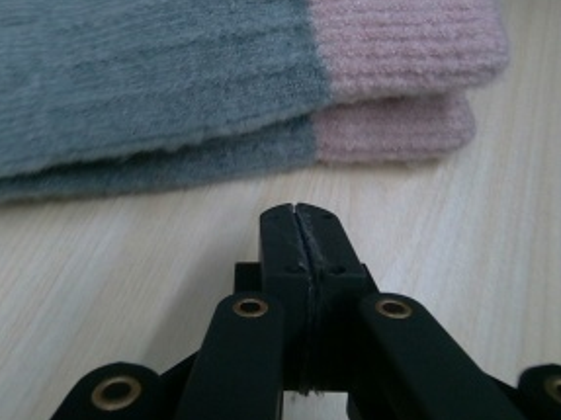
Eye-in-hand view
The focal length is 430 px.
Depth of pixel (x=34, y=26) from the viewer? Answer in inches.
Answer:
4.9
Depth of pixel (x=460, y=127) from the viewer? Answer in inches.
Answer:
5.3
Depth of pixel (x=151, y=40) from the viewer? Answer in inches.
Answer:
5.0
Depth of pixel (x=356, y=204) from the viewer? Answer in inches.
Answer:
5.3
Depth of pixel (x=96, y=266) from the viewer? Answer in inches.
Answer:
4.4
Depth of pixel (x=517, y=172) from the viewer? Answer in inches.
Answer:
6.0
